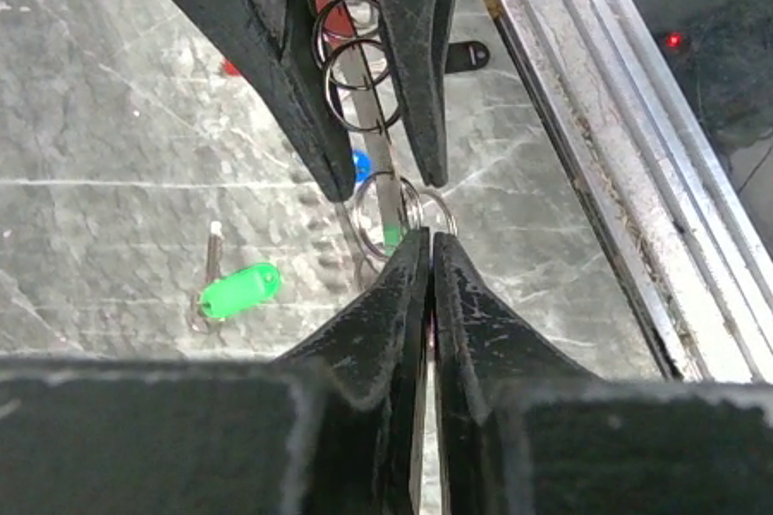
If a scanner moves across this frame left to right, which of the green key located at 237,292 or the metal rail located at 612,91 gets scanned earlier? the green key
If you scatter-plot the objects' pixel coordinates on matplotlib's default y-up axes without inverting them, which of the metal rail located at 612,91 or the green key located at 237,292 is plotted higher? the green key
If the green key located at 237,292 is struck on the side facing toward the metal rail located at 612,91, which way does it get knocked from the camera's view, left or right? left
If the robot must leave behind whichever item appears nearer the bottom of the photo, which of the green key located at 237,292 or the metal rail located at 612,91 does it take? the metal rail
